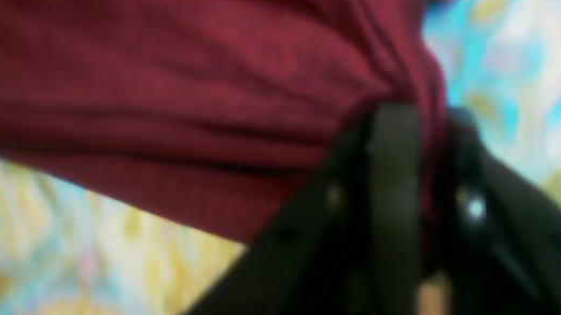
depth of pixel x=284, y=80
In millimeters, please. about 176 millimeters
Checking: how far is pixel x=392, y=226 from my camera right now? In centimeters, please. about 9.3 centimeters
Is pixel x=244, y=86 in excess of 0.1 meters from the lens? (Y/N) Y
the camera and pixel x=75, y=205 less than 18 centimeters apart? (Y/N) N
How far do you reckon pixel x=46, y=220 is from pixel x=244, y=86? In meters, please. about 0.102 meters
